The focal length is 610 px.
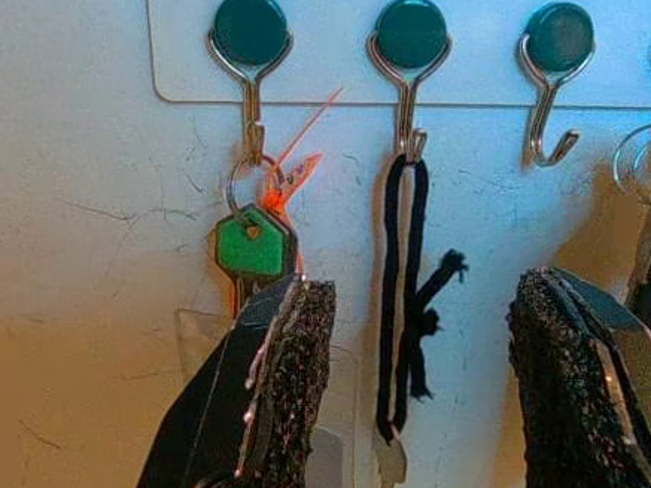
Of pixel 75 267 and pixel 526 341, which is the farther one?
pixel 75 267

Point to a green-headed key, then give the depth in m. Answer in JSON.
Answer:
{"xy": [249, 243], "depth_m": 0.129}

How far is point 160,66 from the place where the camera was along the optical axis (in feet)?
0.402

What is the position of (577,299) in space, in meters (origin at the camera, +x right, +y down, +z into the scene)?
(0.038, 0.008, 0.090)

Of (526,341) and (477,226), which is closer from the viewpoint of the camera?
(526,341)

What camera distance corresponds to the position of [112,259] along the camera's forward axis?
0.140m

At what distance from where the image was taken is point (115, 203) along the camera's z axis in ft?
0.442

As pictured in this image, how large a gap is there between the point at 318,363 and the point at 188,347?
58 millimetres

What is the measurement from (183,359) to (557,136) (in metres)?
0.104

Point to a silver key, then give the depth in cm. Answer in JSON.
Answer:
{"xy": [389, 481], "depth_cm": 17.0}

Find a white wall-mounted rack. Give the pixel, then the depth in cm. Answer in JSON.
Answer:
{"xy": [338, 29], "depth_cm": 12.3}

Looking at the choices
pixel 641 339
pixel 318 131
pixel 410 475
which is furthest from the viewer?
pixel 410 475

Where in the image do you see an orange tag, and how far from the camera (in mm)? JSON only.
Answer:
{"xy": [273, 200], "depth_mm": 134}

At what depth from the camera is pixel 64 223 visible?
0.135 meters

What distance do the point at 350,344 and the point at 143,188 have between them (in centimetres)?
6.3

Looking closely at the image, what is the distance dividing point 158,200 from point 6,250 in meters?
0.035

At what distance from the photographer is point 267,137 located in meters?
0.132

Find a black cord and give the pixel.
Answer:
(398, 293)

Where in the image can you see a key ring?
(642, 152)

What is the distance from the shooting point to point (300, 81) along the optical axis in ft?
0.415

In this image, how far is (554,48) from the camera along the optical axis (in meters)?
0.126

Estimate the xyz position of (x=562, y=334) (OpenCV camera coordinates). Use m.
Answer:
(0.034, 0.013, 0.085)

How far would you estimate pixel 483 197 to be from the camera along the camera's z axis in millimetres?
143
